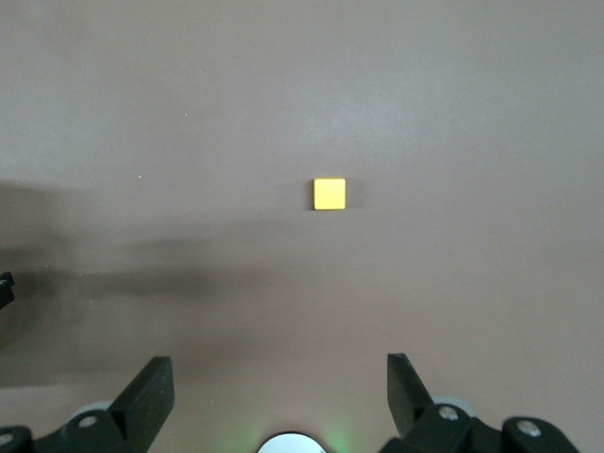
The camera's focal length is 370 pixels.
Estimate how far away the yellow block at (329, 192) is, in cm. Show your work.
Physical span ~ 5.2 cm
Edge pixels: (329, 178), (330, 209)
Span in pixels = sqrt((330 - 329)**2 + (209 - 178)**2) = 31 px
Distance from the camera = focal length * physical span / span in pixels = 370 * 5.2 / 31 = 62.1 cm
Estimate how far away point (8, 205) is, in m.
0.658
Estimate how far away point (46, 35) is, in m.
0.607
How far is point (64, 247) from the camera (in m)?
0.672
